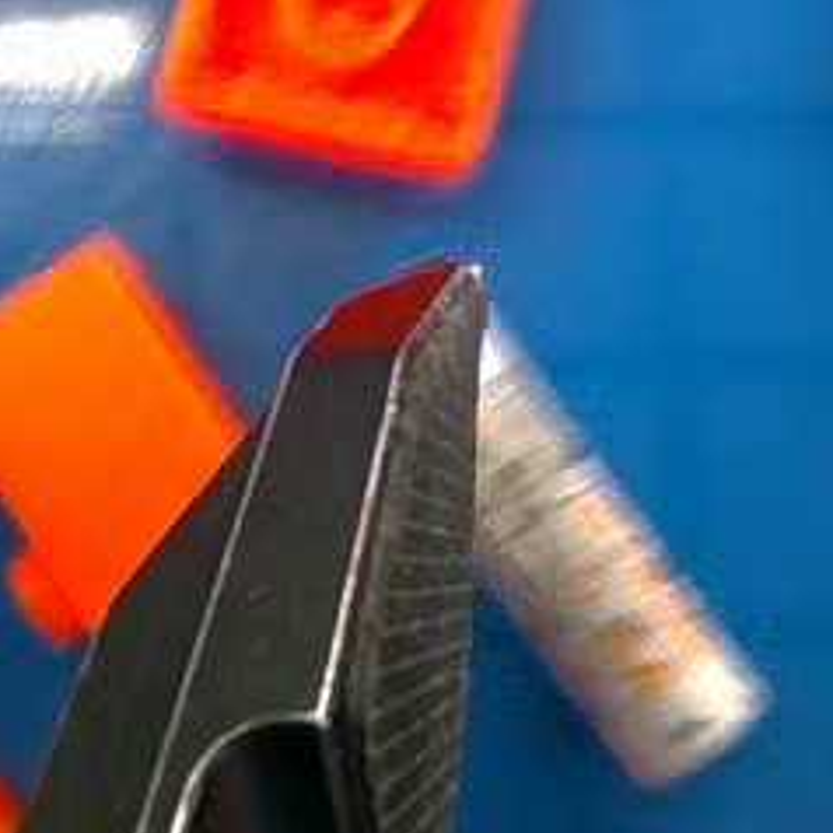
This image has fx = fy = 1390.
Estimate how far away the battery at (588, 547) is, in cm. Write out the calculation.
Physical size ~ 1.6 cm
Edge pixels: (505, 608), (638, 512)
Size in pixels = sqrt((638 - 505)**2 + (608 - 512)**2) = 164 px
Depth = focal length * physical size / size in pixels = 1390 * 1.6 / 164 = 13.6 cm
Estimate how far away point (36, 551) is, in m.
0.122
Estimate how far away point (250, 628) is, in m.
0.065
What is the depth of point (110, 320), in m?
0.123
